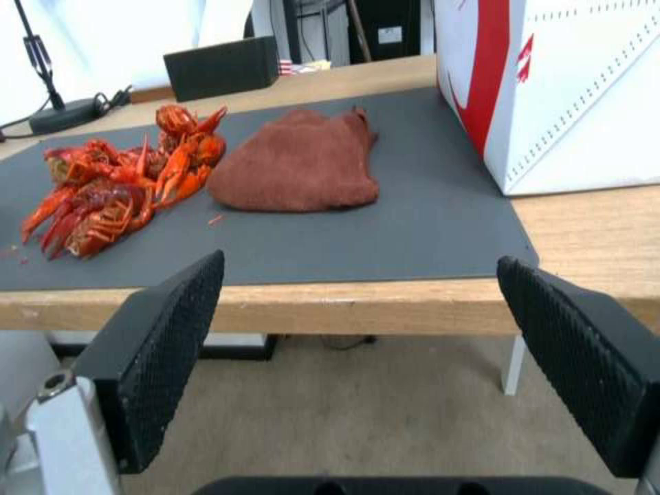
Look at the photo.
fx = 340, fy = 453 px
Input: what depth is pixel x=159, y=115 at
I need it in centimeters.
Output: 40.0 cm
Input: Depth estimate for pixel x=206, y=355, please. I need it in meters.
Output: 1.292 m
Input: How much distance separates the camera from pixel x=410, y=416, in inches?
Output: 39.1 in
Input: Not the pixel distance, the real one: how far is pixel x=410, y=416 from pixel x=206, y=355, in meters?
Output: 0.774 m
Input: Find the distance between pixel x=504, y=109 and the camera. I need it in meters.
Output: 0.253 m
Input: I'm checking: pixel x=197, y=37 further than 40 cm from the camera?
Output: yes
